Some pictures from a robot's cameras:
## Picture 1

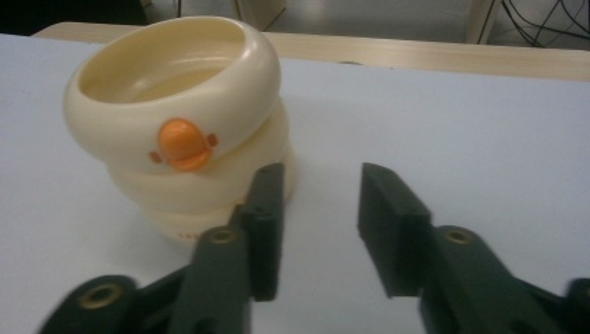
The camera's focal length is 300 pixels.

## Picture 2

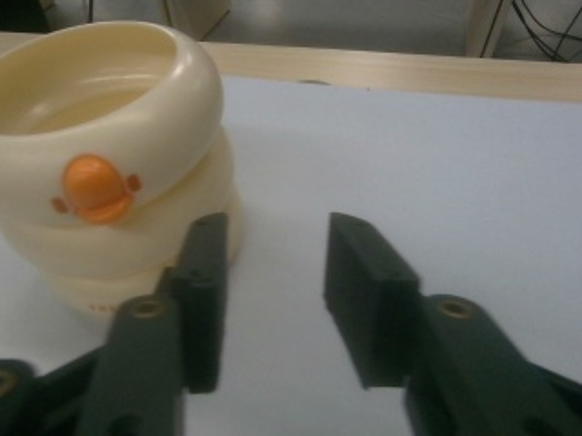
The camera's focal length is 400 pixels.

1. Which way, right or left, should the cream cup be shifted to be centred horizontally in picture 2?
Right
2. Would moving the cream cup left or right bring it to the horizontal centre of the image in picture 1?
Right
